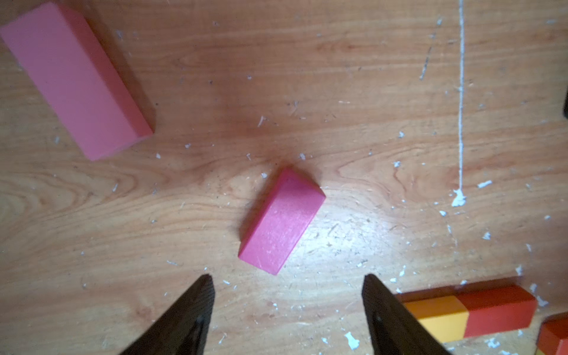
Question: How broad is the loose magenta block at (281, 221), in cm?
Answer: The loose magenta block at (281, 221): about 2.9 cm.

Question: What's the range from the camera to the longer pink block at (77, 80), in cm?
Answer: Somewhere near 9.4 cm.

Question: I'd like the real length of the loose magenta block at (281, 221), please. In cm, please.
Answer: Estimated 6.2 cm.

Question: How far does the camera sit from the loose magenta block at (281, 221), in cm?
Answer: Estimated at 12.0 cm.

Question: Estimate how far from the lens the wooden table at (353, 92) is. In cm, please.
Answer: Around 11.9 cm.

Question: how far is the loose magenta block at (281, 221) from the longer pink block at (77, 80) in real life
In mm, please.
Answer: I'd say 121 mm.

